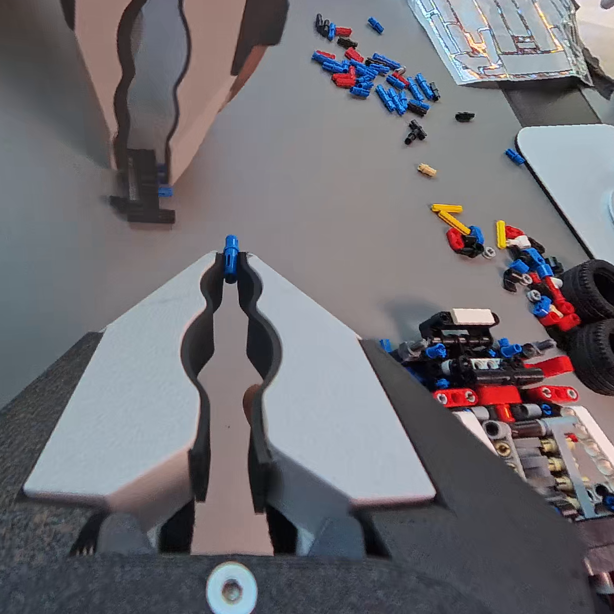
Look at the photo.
Input: Which one is more distant from the lens: the foil bag at (489, 16) or the spot at pixel (495, 162)? Answer in a sentence.
Output: Between the foil bag at (489, 16) and the spot at pixel (495, 162), the greater distance from the camera belongs to the foil bag at (489, 16).
Input: What distance separates the partly built lego car at (495, 385) from the camera? Answer in a sentence.
Output: From the viewpoint of this photo, the partly built lego car at (495, 385) is 222 millimetres away.
Input: What is the depth value of the spot at pixel (193, 39)? Answer in a sentence.
Output: The depth of the spot at pixel (193, 39) is 169 millimetres.
Input: From the viewpoint of this shot, is the spot at pixel (73, 417) under 200 millimetres away? (Y/N)
Output: Y
